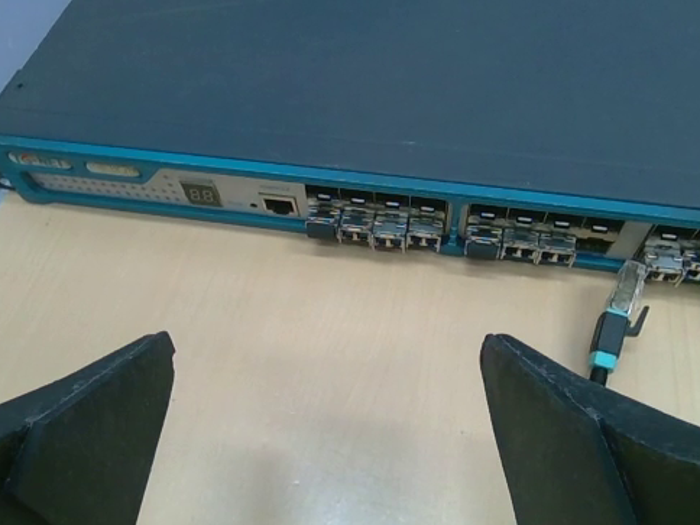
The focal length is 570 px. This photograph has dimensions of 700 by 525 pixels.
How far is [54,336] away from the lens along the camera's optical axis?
23.6 cm

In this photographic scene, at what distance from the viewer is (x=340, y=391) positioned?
0.700 feet

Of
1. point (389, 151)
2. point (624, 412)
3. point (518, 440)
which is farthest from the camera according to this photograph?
point (389, 151)

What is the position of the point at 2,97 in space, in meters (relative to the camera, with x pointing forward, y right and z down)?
(0.254, -0.156, -0.074)

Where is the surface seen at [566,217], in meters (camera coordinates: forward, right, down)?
(0.214, 0.082, -0.017)

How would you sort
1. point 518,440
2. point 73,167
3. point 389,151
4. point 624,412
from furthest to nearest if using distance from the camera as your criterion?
point 73,167 → point 389,151 → point 518,440 → point 624,412

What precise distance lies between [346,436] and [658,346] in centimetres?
12.3

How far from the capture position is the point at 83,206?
272 mm

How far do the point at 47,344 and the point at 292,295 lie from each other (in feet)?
0.343

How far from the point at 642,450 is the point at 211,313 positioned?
0.624ft

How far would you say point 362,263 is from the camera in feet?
0.798

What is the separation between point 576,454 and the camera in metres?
0.090

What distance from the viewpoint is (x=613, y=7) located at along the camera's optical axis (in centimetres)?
25.8

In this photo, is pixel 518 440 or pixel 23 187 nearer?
pixel 518 440

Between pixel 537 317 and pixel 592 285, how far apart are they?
28mm

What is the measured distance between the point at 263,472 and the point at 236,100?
0.498ft

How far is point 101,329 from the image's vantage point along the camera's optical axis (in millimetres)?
236

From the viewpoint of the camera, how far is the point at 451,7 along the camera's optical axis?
26.7 centimetres

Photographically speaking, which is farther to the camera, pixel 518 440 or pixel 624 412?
pixel 518 440

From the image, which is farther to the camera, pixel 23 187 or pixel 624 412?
pixel 23 187

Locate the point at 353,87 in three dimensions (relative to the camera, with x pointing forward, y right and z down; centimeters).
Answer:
(24.3, 0.2, -7.4)

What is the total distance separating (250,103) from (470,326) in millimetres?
130

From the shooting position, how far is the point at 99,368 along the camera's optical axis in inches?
4.56
